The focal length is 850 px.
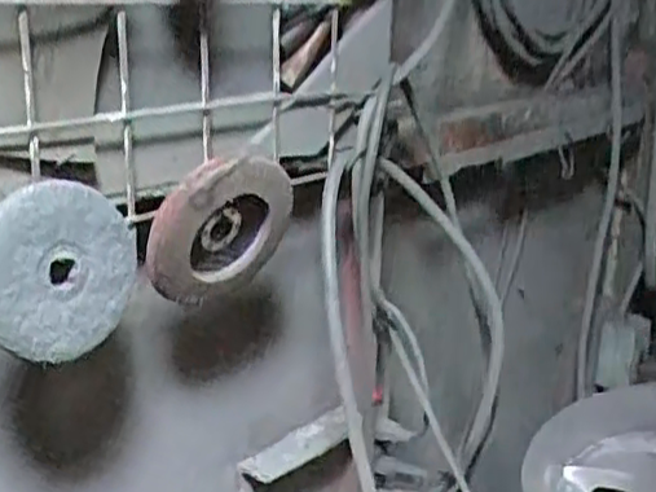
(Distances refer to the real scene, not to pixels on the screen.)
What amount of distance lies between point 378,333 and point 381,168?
157 millimetres

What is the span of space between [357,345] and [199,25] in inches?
12.72

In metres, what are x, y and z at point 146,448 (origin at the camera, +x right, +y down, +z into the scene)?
(-0.121, 0.136, 0.570)

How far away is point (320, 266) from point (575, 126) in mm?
410

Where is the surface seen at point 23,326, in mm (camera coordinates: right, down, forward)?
(-142, 38, 398)

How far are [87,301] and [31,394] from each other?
0.103m

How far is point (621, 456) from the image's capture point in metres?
0.841

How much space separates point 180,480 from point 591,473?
0.431 metres

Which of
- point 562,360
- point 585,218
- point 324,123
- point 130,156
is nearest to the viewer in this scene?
point 130,156

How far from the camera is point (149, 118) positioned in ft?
1.473

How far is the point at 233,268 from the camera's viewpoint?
51.1 centimetres

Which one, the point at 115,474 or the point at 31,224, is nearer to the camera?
the point at 31,224

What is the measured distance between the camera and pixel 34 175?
0.413 m

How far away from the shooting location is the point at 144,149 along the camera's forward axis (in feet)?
1.502

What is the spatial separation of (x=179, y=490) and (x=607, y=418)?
494 mm

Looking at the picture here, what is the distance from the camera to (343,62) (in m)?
0.594

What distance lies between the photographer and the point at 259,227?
0.507 metres

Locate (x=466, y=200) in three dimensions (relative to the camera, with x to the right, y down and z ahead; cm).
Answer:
(13.6, -4.5, 83.6)

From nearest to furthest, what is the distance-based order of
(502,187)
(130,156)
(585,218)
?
(130,156) < (502,187) < (585,218)

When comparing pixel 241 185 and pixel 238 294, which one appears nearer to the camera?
pixel 241 185

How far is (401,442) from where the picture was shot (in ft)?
2.413

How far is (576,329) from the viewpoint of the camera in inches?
45.96

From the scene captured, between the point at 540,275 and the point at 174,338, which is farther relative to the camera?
the point at 540,275
